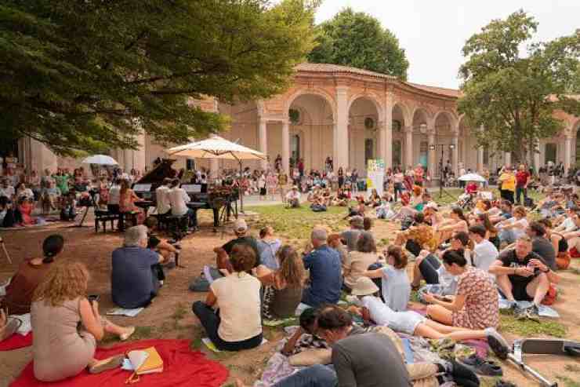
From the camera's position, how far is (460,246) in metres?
5.71

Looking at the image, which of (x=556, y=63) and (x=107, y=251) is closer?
(x=107, y=251)

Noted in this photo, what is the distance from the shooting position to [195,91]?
771cm

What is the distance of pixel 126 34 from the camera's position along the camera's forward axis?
5910mm

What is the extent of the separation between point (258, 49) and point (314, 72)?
58.2 ft

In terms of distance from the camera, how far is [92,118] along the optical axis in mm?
8391

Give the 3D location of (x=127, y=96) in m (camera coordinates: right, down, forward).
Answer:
(-2.49, -1.49, 6.41)

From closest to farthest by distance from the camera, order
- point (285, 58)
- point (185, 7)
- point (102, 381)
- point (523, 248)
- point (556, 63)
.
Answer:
point (102, 381) < point (523, 248) < point (185, 7) < point (285, 58) < point (556, 63)

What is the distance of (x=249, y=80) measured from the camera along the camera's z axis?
8.12 metres

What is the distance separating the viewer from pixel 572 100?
88.0 feet

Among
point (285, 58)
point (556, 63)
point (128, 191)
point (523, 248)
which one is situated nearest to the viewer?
point (523, 248)

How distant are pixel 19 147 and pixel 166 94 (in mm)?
12725

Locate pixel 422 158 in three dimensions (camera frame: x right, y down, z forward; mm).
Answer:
(11420, -3050, 36250)

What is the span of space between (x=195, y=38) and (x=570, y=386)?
6478mm

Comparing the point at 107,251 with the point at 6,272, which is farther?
the point at 107,251

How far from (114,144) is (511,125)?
2579 cm

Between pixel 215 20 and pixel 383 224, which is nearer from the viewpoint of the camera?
pixel 215 20

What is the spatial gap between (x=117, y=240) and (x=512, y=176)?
12.3 meters

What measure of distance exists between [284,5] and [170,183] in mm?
4925

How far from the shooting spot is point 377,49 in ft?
119

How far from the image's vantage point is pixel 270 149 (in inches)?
1117

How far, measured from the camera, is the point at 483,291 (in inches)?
168

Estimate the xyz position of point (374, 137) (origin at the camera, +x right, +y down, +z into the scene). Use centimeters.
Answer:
(656, -433, 3262)
